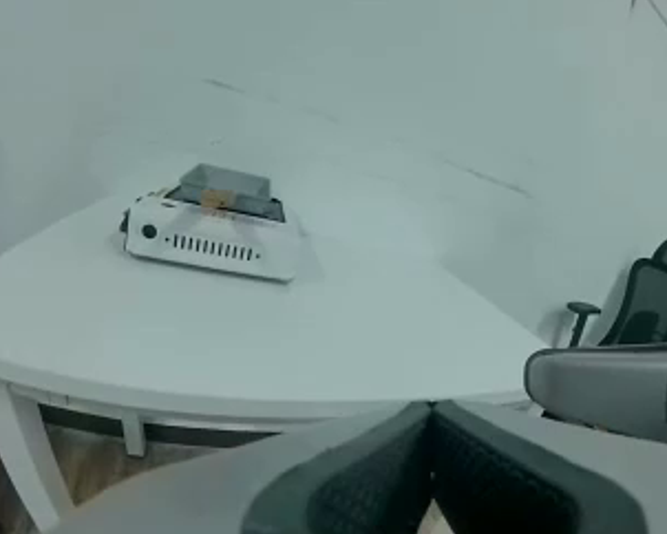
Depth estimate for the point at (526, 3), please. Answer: 74.2 centimetres or so.
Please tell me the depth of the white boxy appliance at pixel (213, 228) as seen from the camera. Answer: I'd estimate 52.6 centimetres.
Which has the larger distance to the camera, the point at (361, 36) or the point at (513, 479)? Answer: The point at (361, 36).
